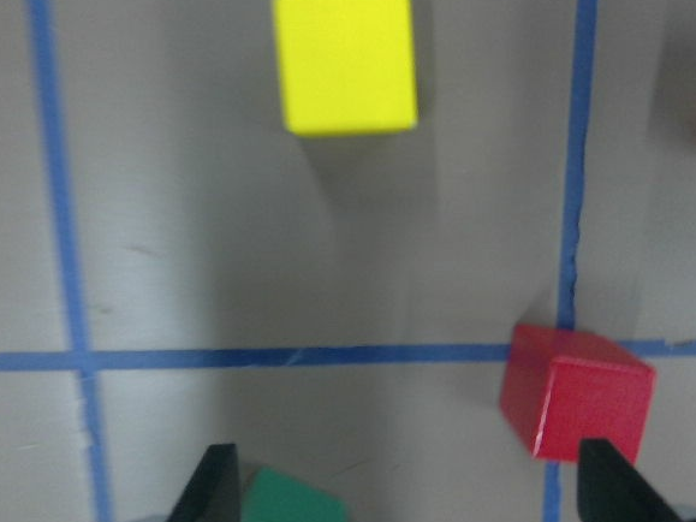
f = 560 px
* **red block pixel:** x=577, y=392
* **pixel of the yellow block:** x=345, y=59
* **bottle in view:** nope
